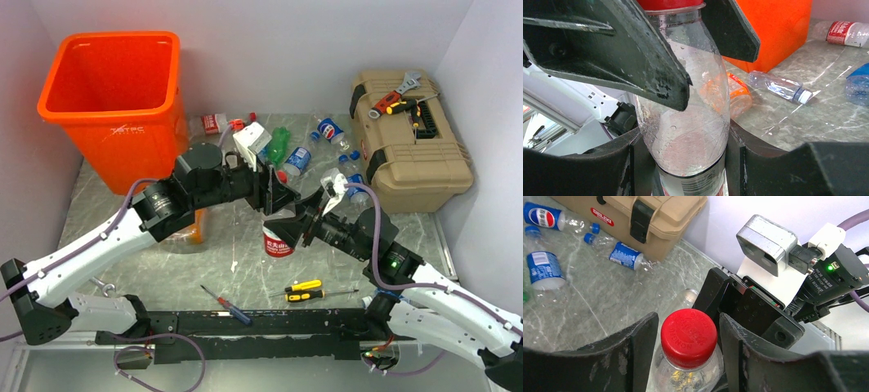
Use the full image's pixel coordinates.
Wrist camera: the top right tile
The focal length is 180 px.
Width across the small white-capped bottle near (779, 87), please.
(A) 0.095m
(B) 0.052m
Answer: B
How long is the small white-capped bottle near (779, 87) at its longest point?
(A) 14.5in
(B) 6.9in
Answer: B
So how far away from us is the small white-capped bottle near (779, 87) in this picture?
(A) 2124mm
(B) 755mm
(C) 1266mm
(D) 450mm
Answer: D
